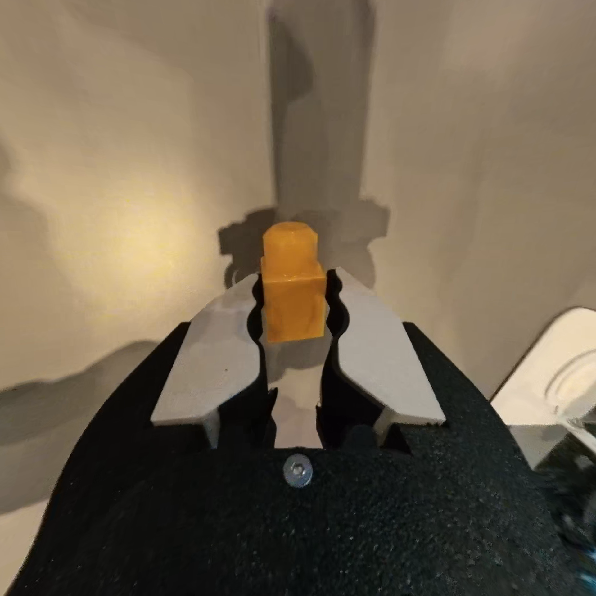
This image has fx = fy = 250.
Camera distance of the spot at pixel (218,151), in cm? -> Approximately 12.5 centimetres.
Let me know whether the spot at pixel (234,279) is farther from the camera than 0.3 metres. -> No.
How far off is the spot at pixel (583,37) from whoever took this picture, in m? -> Approximately 0.141 metres.
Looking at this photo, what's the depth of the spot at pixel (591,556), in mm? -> Approximately 2181 millimetres.
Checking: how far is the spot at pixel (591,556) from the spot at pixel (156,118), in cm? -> Approximately 407.6 centimetres.
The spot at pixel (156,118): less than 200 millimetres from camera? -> Yes.
